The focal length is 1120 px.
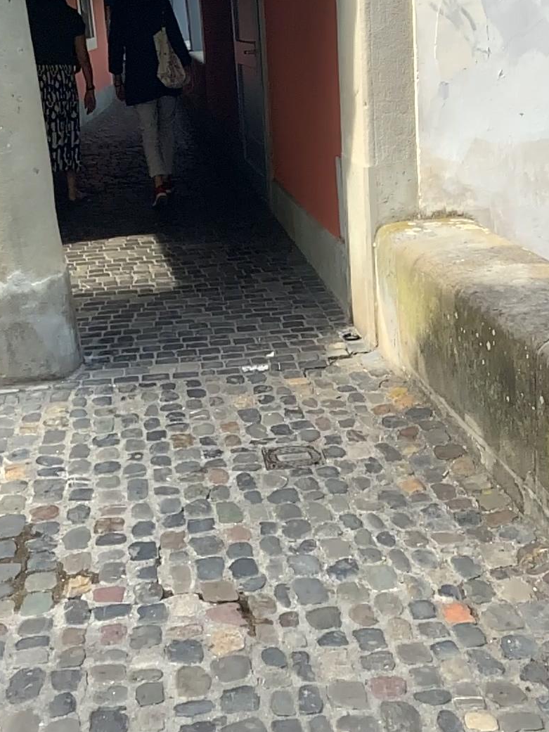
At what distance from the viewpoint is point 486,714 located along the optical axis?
2.46m

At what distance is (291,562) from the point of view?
3152 millimetres

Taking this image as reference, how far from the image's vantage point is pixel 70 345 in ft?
15.7

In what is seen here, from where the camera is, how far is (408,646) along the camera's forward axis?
2.73m

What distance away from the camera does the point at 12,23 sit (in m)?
4.25

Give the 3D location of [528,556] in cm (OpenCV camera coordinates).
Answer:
(71, 53, 311)

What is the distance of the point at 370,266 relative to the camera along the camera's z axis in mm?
4630

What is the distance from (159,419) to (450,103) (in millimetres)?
1744

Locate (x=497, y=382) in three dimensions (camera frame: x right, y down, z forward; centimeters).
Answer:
(68, 5, 340)

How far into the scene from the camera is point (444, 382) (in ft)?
12.8

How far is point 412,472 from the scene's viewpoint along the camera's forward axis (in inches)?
144

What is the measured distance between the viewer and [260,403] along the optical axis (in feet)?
14.0

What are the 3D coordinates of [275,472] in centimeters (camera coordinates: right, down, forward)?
(1, 35, 371)
